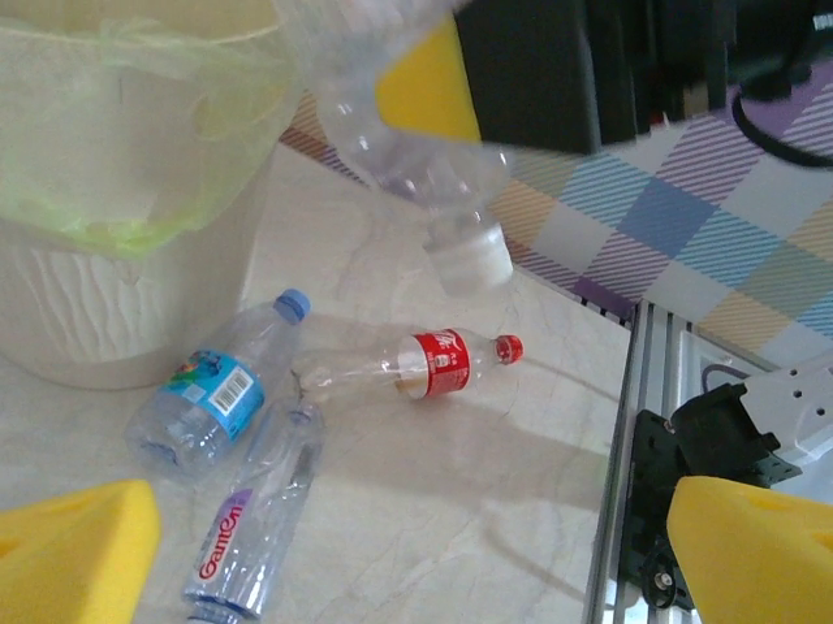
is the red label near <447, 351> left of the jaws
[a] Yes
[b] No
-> [b]
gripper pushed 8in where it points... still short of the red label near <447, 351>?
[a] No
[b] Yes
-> [b]
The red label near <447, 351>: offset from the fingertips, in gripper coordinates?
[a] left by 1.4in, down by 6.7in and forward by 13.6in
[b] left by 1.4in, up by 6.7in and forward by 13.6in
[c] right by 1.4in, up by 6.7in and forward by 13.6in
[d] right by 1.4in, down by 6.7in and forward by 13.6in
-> [d]
